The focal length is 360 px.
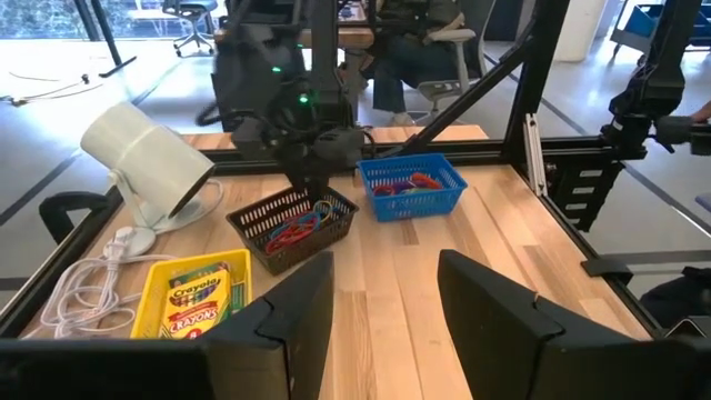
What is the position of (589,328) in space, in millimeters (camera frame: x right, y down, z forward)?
(40, 21, 61)

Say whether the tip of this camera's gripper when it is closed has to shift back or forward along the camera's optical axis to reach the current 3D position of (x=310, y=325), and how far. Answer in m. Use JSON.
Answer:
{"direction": "back", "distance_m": 0.037}

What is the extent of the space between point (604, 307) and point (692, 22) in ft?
1.625

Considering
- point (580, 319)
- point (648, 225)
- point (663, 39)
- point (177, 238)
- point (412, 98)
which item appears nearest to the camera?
point (580, 319)

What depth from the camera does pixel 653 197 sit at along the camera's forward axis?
2069 mm

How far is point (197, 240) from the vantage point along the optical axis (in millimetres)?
544

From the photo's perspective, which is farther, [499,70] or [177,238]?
[499,70]

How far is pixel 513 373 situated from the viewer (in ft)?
0.217

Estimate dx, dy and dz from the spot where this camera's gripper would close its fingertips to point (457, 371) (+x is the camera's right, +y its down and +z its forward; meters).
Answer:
(0.095, 0.158, 0.268)

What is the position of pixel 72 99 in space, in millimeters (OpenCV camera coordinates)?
(-2615, -955, 3263)

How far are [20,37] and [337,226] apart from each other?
533.5 centimetres

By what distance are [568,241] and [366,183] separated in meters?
0.321

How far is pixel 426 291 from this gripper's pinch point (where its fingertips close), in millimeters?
375

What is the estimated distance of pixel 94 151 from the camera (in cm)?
48.6

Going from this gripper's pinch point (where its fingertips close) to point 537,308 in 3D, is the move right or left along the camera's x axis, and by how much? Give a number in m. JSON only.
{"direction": "right", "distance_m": 0.024}

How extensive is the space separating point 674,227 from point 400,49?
5.812 feet

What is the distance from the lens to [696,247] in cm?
173.1

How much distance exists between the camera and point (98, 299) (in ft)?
1.465

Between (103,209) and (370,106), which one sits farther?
(370,106)

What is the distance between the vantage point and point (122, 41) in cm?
403.3

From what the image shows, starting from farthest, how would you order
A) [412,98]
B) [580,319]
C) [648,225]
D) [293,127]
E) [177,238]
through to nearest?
[412,98] → [648,225] → [177,238] → [293,127] → [580,319]

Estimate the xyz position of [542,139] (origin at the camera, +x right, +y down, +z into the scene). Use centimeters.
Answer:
(39.0, -13.5, 75.4)

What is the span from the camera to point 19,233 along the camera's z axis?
5.888 ft

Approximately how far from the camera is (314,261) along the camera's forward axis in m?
0.096

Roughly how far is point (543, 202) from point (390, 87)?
6.427ft

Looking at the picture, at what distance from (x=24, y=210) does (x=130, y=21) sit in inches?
115.37
